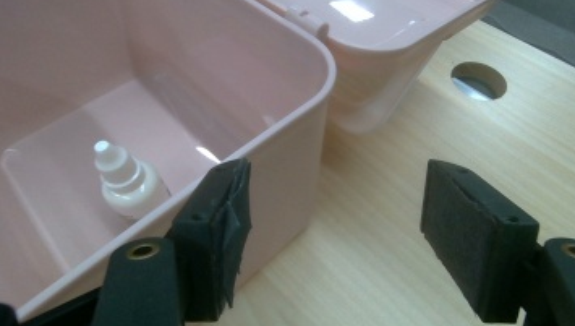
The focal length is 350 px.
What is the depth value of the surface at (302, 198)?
~193 millimetres
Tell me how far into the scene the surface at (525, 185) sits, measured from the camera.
~254 millimetres
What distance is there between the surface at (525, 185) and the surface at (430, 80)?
~121 millimetres
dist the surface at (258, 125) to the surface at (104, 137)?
~134 millimetres
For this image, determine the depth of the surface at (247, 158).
~105 millimetres
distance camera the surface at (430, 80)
~316 millimetres
